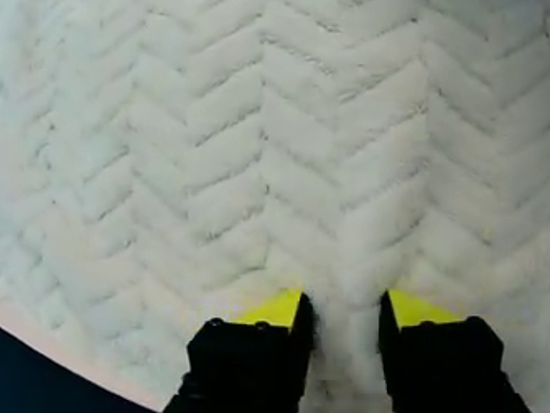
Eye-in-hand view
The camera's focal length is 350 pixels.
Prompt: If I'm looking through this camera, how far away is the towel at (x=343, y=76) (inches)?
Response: 3.8 in

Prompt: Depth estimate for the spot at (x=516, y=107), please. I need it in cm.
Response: 8.5 cm

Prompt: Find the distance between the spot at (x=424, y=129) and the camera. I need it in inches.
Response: 3.7 in

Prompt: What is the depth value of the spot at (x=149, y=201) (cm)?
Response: 11.5 cm

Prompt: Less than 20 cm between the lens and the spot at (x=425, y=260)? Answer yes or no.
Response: yes

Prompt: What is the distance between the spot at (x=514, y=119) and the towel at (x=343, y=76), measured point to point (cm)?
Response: 5.6 cm

